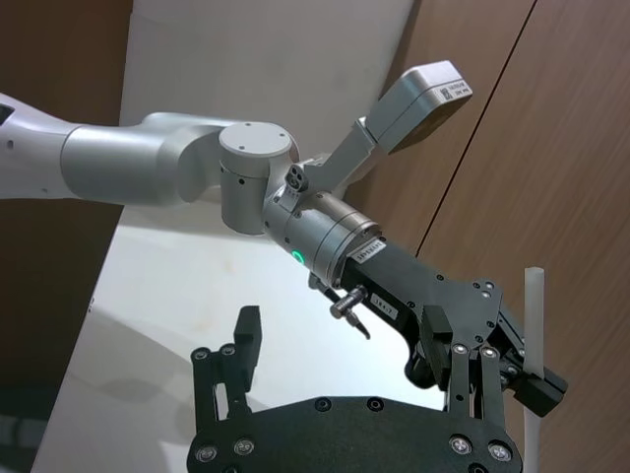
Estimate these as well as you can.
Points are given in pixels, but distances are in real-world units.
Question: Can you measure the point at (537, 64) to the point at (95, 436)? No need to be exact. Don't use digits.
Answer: sixty-six centimetres

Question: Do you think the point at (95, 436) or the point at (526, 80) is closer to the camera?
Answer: the point at (95, 436)

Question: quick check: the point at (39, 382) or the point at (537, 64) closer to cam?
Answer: the point at (537, 64)

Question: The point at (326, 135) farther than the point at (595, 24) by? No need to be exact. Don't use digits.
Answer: forty-four centimetres

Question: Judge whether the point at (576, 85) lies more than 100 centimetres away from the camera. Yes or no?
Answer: no

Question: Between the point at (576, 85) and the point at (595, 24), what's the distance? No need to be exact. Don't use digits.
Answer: seven centimetres

